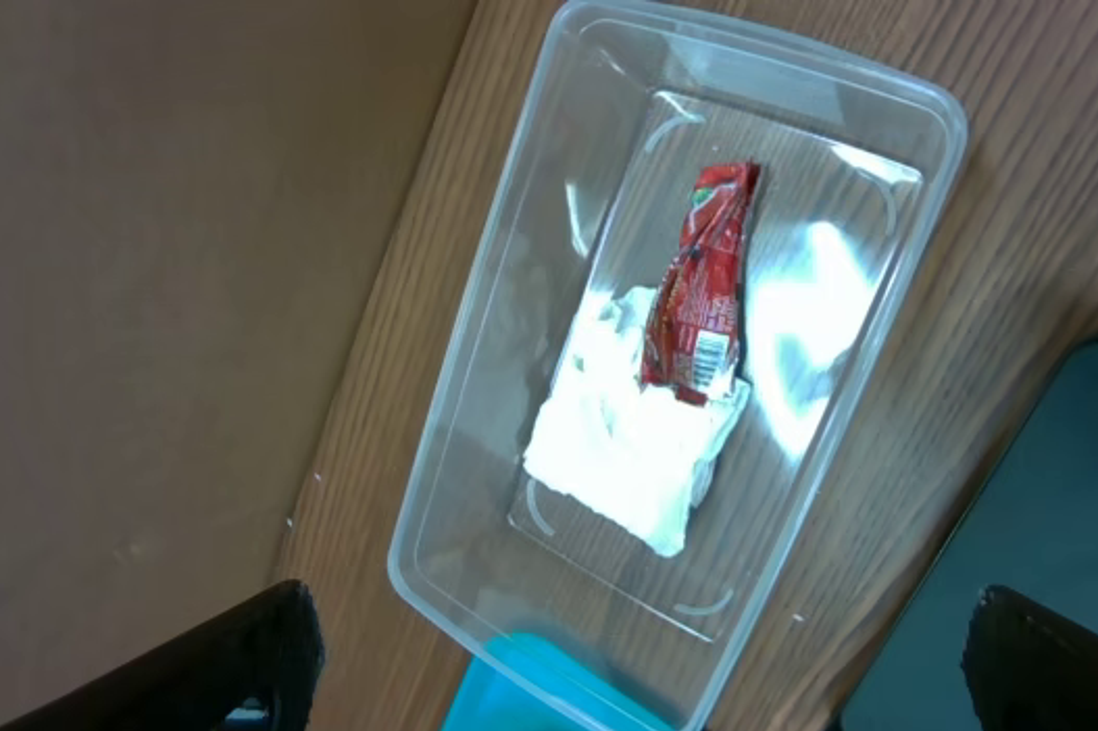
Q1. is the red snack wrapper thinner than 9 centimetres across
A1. yes

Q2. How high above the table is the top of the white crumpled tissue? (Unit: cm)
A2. 1.8 centimetres

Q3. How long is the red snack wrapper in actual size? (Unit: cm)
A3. 12.9 centimetres

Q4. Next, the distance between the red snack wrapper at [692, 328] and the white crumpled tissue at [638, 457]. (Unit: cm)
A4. 8.7 centimetres

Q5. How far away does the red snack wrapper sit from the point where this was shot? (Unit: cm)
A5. 36.6 centimetres

